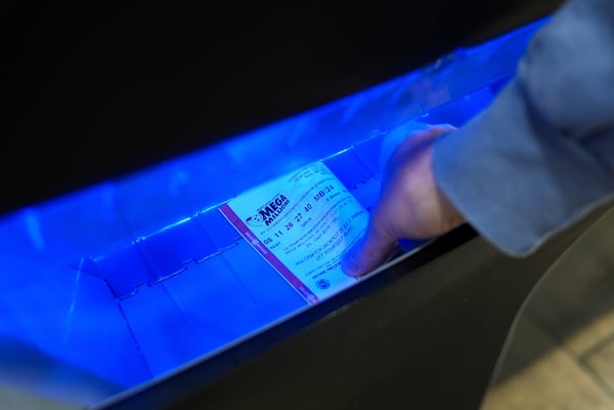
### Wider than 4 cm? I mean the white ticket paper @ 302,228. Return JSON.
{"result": true}

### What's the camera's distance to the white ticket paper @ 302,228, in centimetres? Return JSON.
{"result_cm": 53.7}

